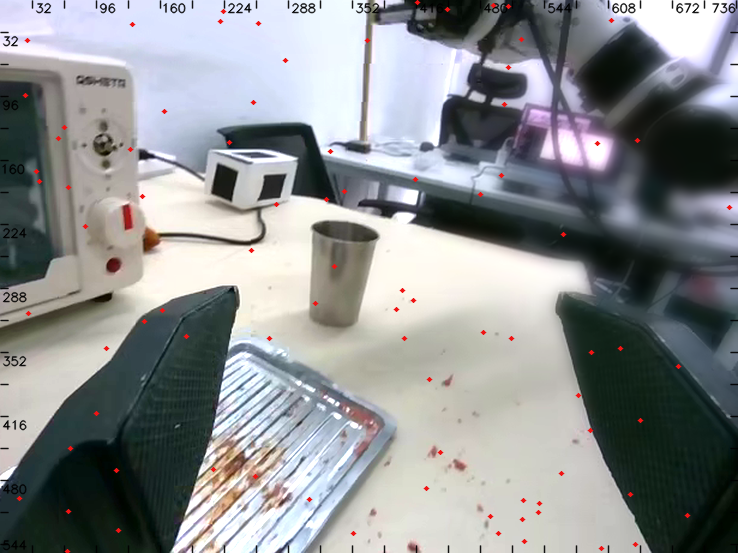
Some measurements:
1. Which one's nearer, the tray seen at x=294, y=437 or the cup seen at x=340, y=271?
tray
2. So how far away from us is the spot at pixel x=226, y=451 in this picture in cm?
26.7
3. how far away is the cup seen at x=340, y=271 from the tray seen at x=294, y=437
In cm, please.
16.1
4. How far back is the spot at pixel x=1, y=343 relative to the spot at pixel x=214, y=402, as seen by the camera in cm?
24.1
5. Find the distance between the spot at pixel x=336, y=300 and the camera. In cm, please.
42.2
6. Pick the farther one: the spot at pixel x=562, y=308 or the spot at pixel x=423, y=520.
spot at pixel x=423, y=520
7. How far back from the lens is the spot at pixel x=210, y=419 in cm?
8.5
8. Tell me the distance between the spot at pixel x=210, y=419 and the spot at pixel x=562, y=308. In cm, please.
7.6
